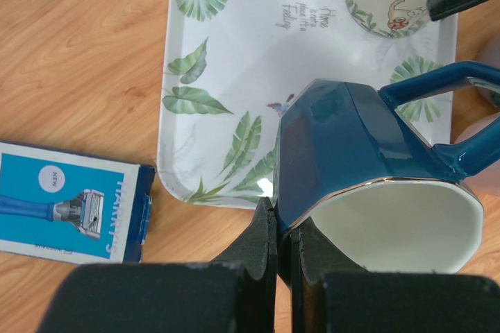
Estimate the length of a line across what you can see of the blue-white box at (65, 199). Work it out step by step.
True size ≈ 11.3 cm
Opposite edges: (55, 260), (73, 152)
Size in pixels = √((73 − 55)² + (260 − 152)²) = 109 px
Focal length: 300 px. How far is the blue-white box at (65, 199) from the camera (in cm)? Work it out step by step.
Distance from the camera = focal length × true size / size in pixels = 300 × 11.3 / 109 = 31.1 cm
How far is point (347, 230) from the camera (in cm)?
15.7
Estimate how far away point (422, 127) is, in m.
0.327
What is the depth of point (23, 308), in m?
0.338
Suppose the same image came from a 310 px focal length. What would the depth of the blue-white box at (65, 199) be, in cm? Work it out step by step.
Distance from the camera = focal length × true size / size in pixels = 310 × 11.3 / 109 = 32.1 cm
